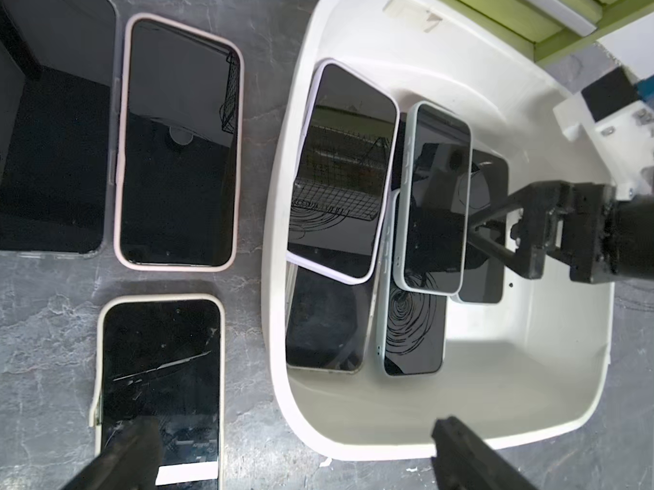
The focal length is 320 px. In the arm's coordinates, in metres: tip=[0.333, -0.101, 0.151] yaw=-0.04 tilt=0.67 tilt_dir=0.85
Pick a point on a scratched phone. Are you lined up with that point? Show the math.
Scratched phone: pixel (160, 347)
Where the gripper would land, going straight down: (204, 336)
Error right in the picture ≈ -0.027 m
Error up in the picture ≈ -0.004 m
Picture right, in the arm's axes = (cos(yaw), sin(yaw)) = (cos(-0.04), sin(-0.04)) = (0.999, -0.040)
Picture up, in the arm's axes = (-sin(yaw), cos(yaw)) = (0.040, 0.999)
Move = error right × picture right + error up × picture up = -0.027 × (0.999, -0.040) + (-0.004) × (0.040, 0.999) = (-0.027, -0.003) m
New position = tip + move = (0.333, -0.101) + (-0.027, -0.003) = (0.306, -0.104) m
Distance to move = √((-0.027)² + (-0.003)²) = 0.027 m
Lined up (within 0.02 m)? 0.027 ≥ 0.02, so no
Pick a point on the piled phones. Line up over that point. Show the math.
Piled phones: pixel (340, 171)
Where the gripper would land, going straight down: (204, 336)
Error right in the picture ≈ 0.091 m
Error up in the picture ≈ 0.108 m
Picture right, in the arm's axes = (cos(yaw), sin(yaw)) = (cos(-0.04), sin(-0.04)) = (0.999, -0.040)
Picture up, in the arm's axes = (-sin(yaw), cos(yaw)) = (0.040, 0.999)
Move = error right × picture right + error up × picture up = 0.091 × (0.999, -0.040) + 0.108 × (0.040, 0.999) = (0.095, 0.104) m
New position = tip + move = (0.333, -0.101) + (0.095, 0.104) = (0.428, 0.003) m
Distance to move = √(0.095² + 0.104²) = 0.141 m
Lined up before moving (within 0.02 m)? 0.141 ≥ 0.02, so no
